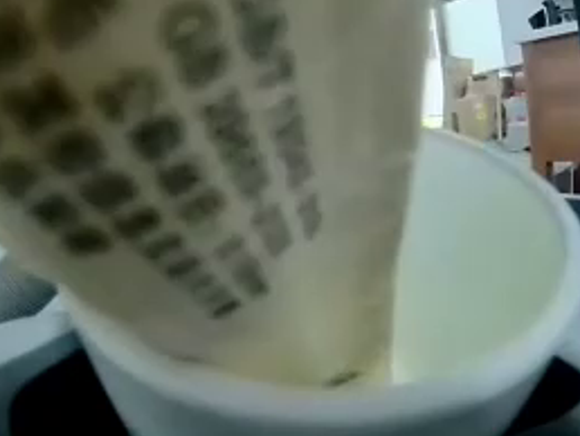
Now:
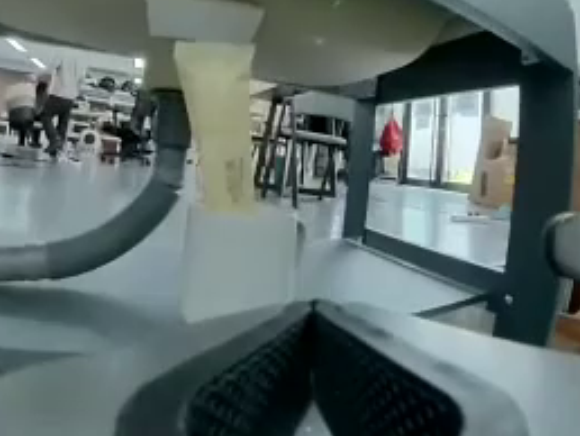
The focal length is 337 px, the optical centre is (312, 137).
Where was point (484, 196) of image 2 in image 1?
[458, 136]
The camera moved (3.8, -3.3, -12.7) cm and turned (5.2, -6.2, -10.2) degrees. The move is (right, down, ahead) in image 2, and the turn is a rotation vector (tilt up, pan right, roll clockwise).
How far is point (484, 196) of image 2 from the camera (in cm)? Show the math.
Same point in image 1: (458, 136)
Lens distortion: too large to triangulate
Depth ~ 323.0 cm
